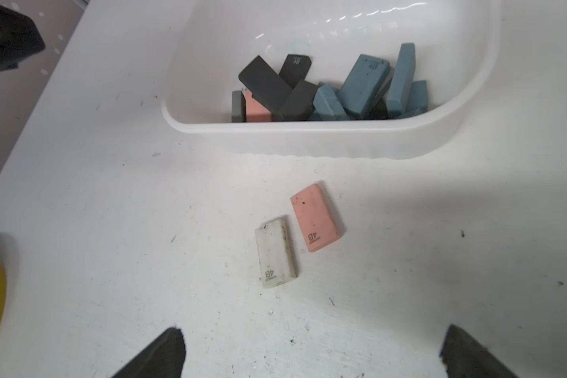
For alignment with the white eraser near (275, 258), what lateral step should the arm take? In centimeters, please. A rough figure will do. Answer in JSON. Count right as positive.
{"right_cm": -3}

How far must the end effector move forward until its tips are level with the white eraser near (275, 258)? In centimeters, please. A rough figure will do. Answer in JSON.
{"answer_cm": 10}

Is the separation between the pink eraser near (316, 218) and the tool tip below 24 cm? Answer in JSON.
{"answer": true}

